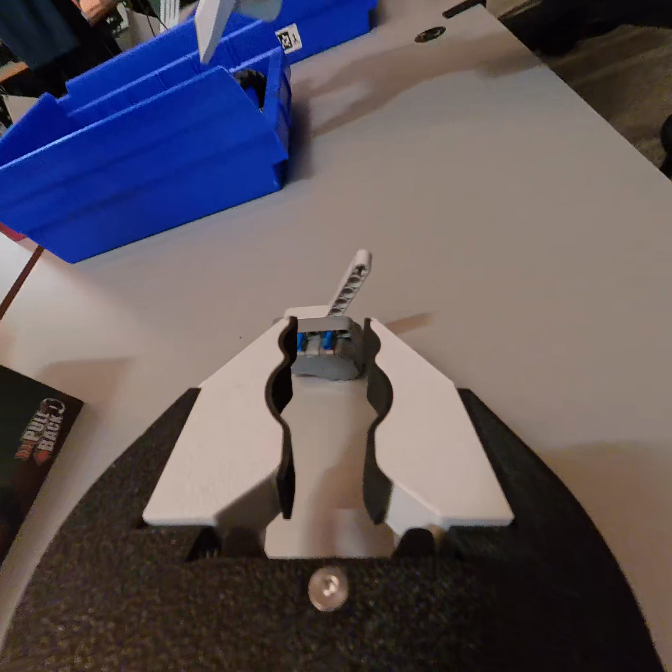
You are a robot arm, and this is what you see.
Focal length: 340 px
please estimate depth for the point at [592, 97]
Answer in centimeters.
About 145 cm
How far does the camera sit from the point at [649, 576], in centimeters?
About 11 cm
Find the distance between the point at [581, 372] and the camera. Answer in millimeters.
About 157 mm
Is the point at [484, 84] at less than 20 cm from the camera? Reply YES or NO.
NO
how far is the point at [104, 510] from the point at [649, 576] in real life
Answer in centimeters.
About 17 cm
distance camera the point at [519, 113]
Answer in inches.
About 11 in
